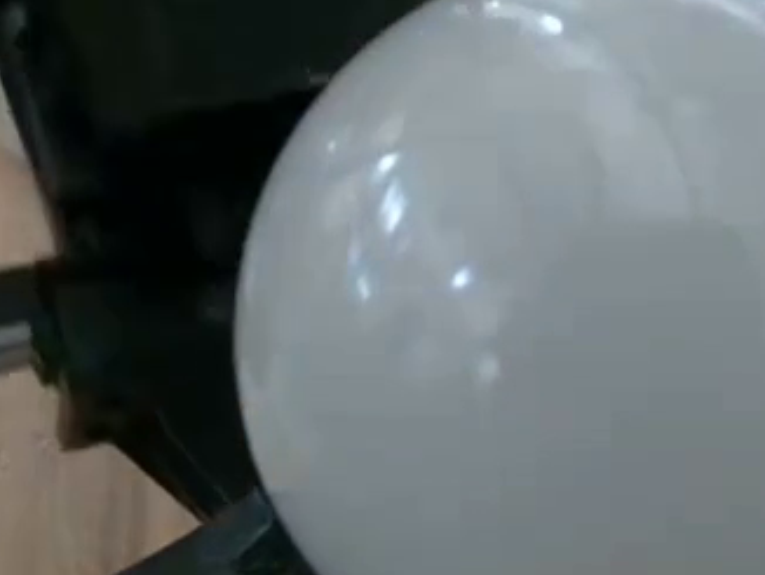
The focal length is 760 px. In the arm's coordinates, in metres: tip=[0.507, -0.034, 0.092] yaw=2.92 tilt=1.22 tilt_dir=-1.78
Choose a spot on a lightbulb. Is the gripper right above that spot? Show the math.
Lightbulb: pixel (630, 381)
Where the gripper would land: (571, 433)
Error right in the picture ≈ 0.001 m
Error up in the picture ≈ -0.031 m (as if seen from straight overhead; perspective puts the point's pixel above the landing spot)
Picture right, in the arm's axes = (cos(yaw), sin(yaw)) = (cos(2.92), sin(2.92)) = (-0.976, 0.220)
Picture up, in the arm's axes = (-sin(yaw), cos(yaw)) = (-0.220, -0.976)
Move = error right × picture right + error up × picture up = 0.001 × (-0.976, 0.220) + (-0.031) × (-0.220, -0.976) = (0.006, 0.030) m
Target = tip + move = (0.507, -0.034) + (0.006, 0.030) = (0.513, -0.004) m
Distance to move = √(0.006² + 0.030²) = 0.031 m
Lined up (within 0.02 m)? 0.031 ≥ 0.02, so no
